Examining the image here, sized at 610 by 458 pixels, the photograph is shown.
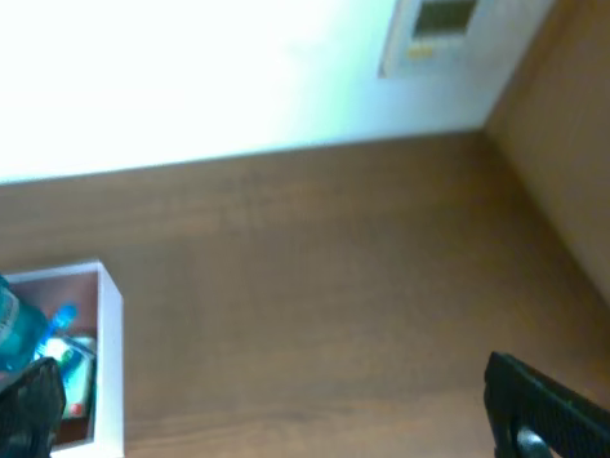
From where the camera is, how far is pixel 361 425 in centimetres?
47.3

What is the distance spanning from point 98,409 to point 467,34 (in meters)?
0.651

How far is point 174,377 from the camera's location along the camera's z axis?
0.478 metres

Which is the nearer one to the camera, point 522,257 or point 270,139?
point 522,257

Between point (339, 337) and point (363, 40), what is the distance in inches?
15.72

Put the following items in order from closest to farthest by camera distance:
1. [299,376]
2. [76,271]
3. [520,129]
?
[76,271] < [299,376] < [520,129]

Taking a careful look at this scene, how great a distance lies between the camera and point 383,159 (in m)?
0.723

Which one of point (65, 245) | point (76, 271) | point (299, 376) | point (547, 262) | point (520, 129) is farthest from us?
point (520, 129)

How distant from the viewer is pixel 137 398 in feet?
1.509

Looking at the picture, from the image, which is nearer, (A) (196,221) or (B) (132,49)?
(B) (132,49)

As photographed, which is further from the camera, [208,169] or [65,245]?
[208,169]

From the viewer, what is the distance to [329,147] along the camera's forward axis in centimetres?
72.5

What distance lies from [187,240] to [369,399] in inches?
12.45

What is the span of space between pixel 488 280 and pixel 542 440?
0.563 meters

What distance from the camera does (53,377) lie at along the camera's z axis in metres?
0.087

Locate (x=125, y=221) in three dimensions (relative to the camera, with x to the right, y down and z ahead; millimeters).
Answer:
(-265, -11, 595)

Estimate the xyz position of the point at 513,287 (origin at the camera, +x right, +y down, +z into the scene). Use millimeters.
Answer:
(284, 79, 601)

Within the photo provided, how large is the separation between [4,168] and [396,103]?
0.626m

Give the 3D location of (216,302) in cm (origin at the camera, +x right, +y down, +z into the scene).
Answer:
(-11.7, 9.6, 53.8)

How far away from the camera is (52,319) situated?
489 mm

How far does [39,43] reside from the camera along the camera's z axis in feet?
1.532

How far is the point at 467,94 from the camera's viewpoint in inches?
28.28

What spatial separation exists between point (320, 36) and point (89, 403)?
53.0 cm
